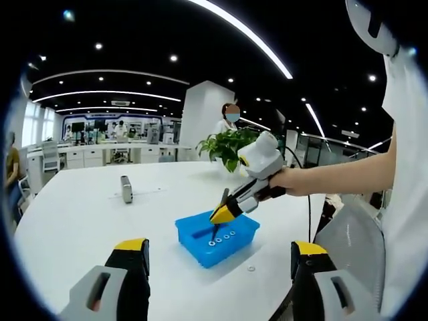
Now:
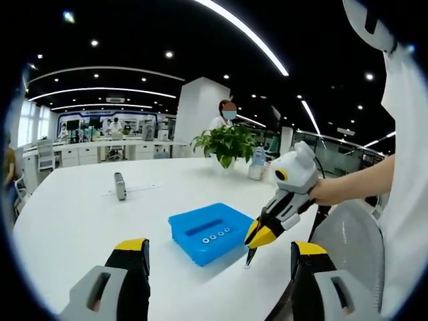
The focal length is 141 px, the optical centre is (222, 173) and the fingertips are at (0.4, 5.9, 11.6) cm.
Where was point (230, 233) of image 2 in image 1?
[235, 236]
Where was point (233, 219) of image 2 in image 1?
[238, 223]
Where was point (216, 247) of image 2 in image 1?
[221, 249]
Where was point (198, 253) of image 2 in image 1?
[204, 255]
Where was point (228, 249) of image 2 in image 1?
[233, 252]
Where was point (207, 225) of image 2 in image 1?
[213, 228]
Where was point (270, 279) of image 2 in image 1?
[273, 281]
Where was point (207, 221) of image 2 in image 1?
[213, 225]
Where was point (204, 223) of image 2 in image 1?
[210, 226]
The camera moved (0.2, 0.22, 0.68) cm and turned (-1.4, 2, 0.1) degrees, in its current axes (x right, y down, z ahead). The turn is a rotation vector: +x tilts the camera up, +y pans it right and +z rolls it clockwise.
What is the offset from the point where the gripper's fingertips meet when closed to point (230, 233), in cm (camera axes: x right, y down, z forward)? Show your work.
In image 1: (235, 236)
Lens distortion: small
With the camera's turn undone = (235, 236) rotated by (1.4, -2, -0.1) degrees = (230, 232)
Disparity in y = 232 − 233 = -1 px, too small to triangulate
Depth ≈ 33.5 cm
Right of the camera ≈ 2.1 cm
Down from the camera ≈ 15.1 cm
From the fingertips = (right, down, depth) − fingertips = (2.1, 15.1, 33.5) − (0.4, 5.9, 11.6) = (1.7, 9.2, 21.9) cm
Between the fingers? no
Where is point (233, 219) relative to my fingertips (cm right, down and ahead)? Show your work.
In image 1: (238, 223)
Lens distortion: small
With the camera's turn undone = (238, 223) rotated by (1.4, -2, -0.1) degrees = (233, 219)
Disparity in x = 233 − 233 = 0 px, too small to triangulate
Depth ≈ 36.1 cm
Right of the camera ≈ 2.9 cm
Down from the camera ≈ 12.3 cm
From the fingertips = (right, down, depth) − fingertips = (2.9, 12.3, 36.1) − (0.4, 5.9, 11.6) = (2.5, 6.4, 24.5) cm
Between the fingers? no
